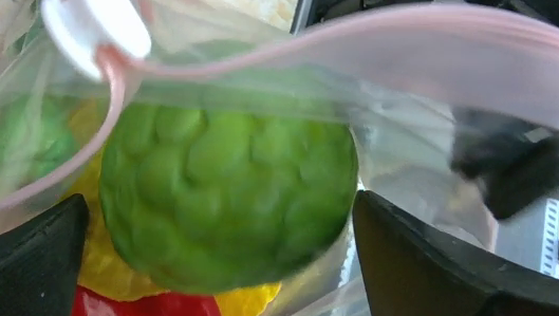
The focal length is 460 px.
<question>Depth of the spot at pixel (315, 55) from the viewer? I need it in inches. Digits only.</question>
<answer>3.0</answer>
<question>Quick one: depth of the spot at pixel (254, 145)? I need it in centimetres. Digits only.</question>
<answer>11.0</answer>
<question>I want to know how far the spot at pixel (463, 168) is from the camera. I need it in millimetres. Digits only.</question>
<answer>77</answer>
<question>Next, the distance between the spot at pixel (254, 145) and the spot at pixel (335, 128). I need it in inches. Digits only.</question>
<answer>0.9</answer>
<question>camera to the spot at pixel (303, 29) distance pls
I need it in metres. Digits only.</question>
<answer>0.444</answer>
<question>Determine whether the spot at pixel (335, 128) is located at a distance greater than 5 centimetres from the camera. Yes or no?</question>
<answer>Yes</answer>
